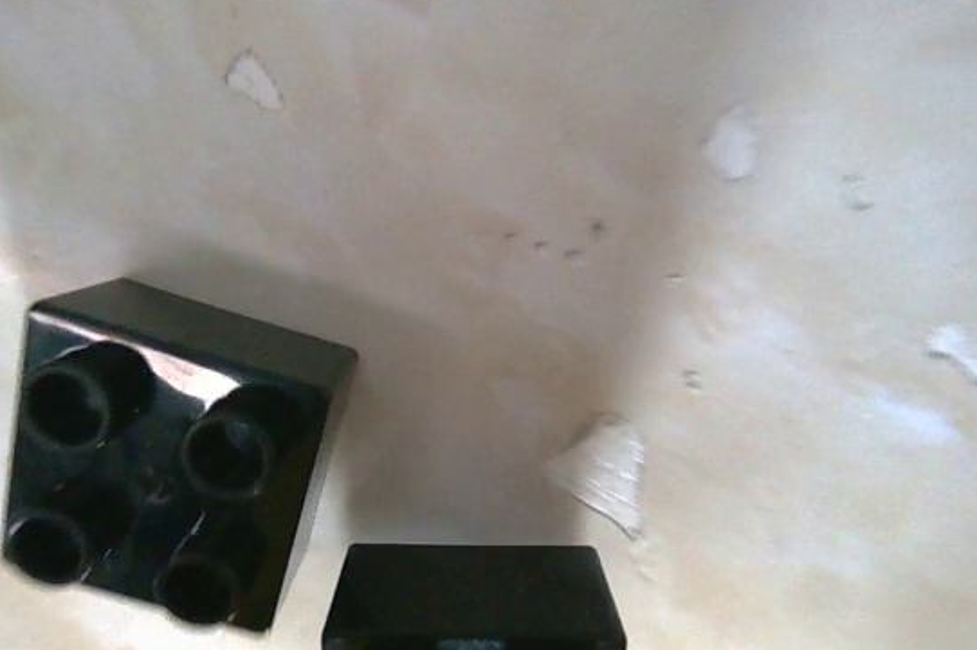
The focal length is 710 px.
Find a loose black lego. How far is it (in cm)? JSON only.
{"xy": [168, 447], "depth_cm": 7.6}
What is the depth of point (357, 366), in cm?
9.0
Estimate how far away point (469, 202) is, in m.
0.084
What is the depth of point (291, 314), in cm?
8.8
